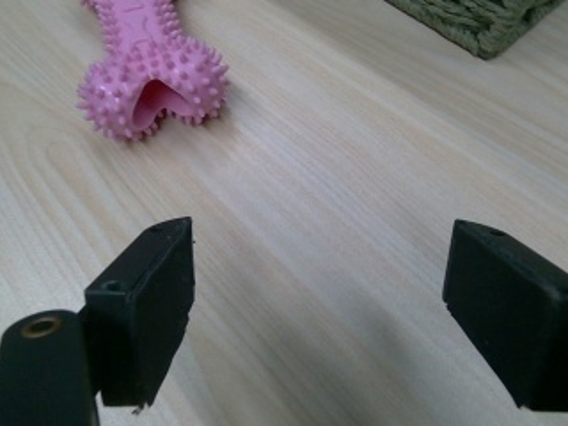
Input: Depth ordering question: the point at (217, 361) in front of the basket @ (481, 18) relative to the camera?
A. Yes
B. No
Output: A.
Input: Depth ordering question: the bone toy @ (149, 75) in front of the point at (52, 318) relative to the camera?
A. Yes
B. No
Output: B.
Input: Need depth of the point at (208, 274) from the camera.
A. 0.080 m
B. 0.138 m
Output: B.
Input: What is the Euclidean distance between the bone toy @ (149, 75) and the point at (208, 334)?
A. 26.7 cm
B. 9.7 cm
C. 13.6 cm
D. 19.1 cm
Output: B.
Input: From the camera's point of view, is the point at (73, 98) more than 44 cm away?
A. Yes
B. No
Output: B.
